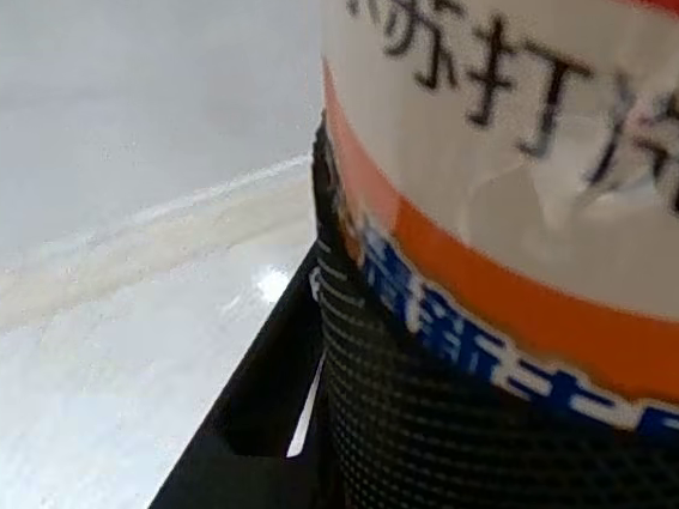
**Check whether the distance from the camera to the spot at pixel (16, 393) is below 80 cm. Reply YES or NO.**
YES

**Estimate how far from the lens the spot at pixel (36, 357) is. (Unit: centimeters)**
Around 54.7 cm.

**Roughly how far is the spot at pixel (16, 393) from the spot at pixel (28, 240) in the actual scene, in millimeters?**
I'd say 99 mm.

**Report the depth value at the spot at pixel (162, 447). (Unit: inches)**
Looks like 19.6 in.

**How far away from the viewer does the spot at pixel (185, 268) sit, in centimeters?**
The spot at pixel (185, 268) sits about 57.6 cm away.

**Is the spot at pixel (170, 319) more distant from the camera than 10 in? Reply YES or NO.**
YES

